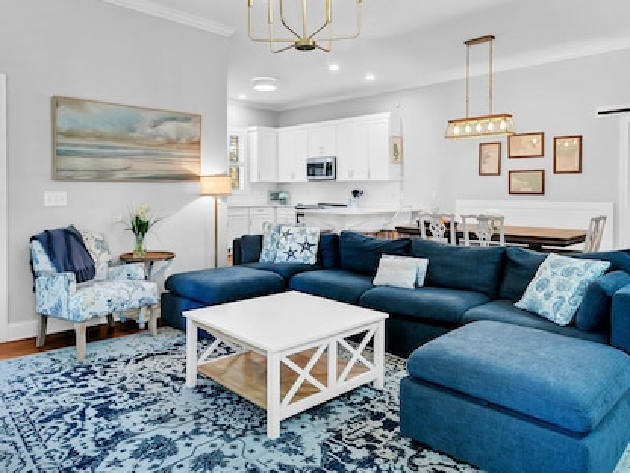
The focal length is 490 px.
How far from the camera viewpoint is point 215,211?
520 centimetres

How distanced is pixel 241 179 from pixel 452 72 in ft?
13.9

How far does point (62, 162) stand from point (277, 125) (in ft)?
19.0

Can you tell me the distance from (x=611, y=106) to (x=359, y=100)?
3.83 m

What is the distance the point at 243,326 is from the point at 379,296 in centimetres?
121

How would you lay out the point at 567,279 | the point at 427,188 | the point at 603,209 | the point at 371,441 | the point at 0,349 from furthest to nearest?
the point at 427,188
the point at 603,209
the point at 0,349
the point at 567,279
the point at 371,441

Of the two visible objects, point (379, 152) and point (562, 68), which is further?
point (379, 152)

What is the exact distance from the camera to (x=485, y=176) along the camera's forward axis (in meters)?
6.69

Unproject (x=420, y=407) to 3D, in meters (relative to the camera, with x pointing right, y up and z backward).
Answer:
(0.48, -0.77, -2.28)

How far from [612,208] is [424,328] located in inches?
143

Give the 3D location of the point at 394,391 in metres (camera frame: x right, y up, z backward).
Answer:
(0.46, -0.89, -2.89)

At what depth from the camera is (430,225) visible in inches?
198

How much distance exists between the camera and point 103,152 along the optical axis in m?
4.34

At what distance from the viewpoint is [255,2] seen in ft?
14.3

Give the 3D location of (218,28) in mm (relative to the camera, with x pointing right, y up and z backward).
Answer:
(-992, 2156, -4981)

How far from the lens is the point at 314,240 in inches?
186

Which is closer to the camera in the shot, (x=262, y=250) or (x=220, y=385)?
(x=220, y=385)

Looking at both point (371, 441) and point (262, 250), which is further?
point (262, 250)

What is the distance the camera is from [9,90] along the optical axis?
12.5 ft

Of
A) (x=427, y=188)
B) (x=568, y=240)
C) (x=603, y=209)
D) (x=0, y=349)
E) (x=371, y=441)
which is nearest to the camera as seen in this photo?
(x=371, y=441)

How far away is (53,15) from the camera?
3981 millimetres

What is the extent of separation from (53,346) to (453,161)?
5458mm

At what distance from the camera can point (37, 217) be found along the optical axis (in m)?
4.01
